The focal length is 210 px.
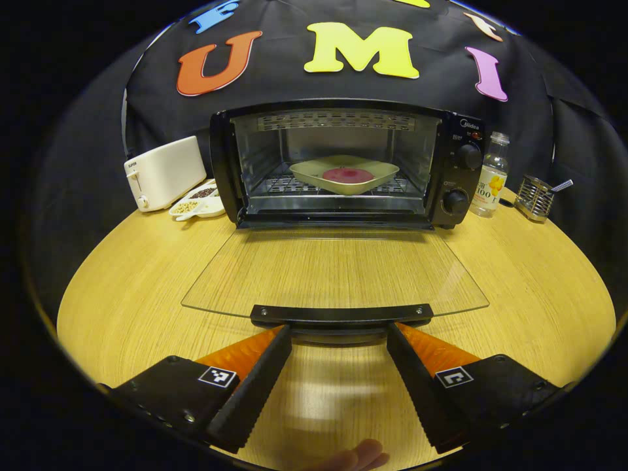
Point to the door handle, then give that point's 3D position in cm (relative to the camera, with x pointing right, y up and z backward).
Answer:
(341, 315), at (1.9, -6.5, -13.9)

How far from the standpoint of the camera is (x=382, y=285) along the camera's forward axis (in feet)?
0.643

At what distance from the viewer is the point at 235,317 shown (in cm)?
17.9

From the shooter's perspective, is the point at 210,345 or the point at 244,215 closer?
the point at 210,345

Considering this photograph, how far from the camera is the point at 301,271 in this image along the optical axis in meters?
0.226

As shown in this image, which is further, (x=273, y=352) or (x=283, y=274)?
(x=283, y=274)

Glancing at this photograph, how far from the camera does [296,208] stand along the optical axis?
279 millimetres

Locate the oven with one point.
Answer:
[345, 163]

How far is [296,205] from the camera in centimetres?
28.1

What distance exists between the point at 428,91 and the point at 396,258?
58.0cm

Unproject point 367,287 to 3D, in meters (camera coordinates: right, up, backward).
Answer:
(0.052, -0.059, -0.196)

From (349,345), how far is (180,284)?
21.5 cm

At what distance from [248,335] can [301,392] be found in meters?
0.074

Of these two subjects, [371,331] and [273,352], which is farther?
[371,331]

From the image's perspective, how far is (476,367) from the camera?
0.052 m

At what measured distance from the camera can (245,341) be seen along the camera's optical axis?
0.365ft

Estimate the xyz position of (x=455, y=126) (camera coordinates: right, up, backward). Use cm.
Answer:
(14.7, 13.8, -15.8)

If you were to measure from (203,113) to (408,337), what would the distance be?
0.744 m

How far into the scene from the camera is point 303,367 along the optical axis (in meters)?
0.130
